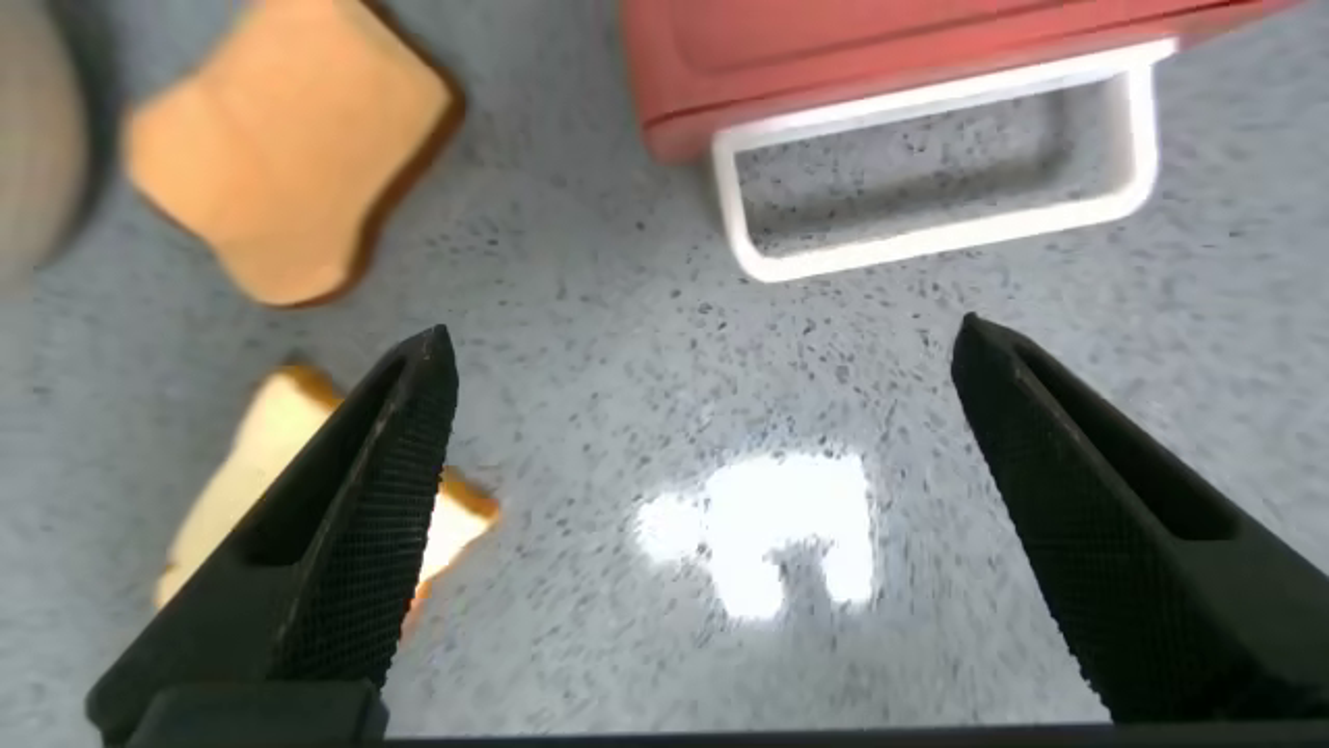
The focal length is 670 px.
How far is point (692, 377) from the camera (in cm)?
28.8
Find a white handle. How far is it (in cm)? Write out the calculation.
Location: (1118, 65)
Endpoints: (721, 212), (1155, 126)
Apparent span = sqrt((1155 - 721)^2 + (212 - 126)^2) = 442 px
Real span: about 15.1 cm
Depth = focal length * real span / apparent span = 670 * 15.1 / 442 = 22.9 cm
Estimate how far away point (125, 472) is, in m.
0.299
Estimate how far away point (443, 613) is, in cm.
30.6
